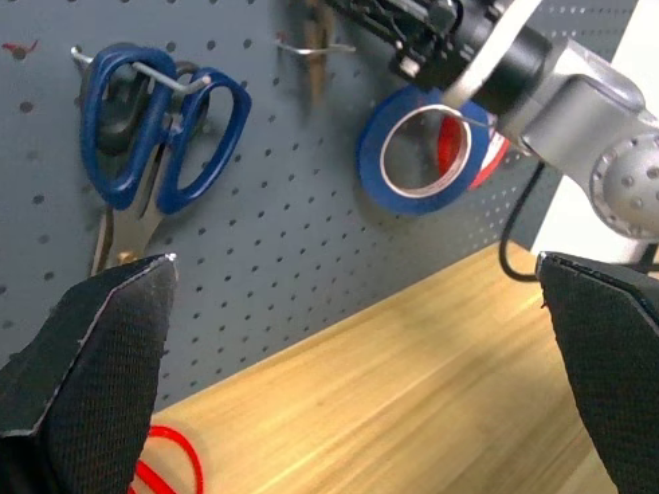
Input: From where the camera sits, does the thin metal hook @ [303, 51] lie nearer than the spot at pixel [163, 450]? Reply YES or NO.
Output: YES.
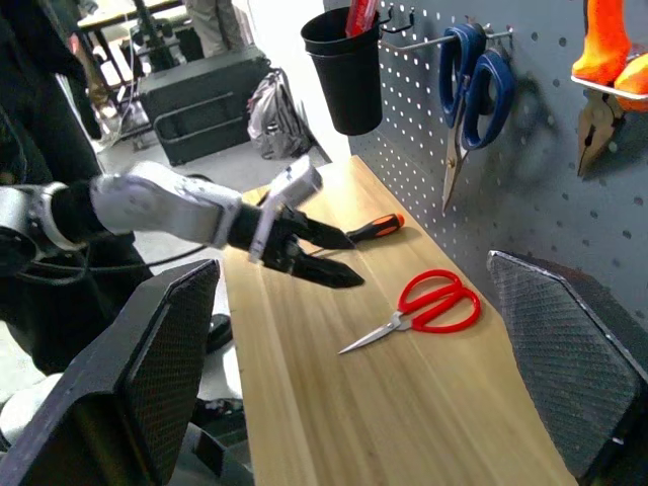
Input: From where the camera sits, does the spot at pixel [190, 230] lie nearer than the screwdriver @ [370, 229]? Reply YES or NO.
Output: YES.
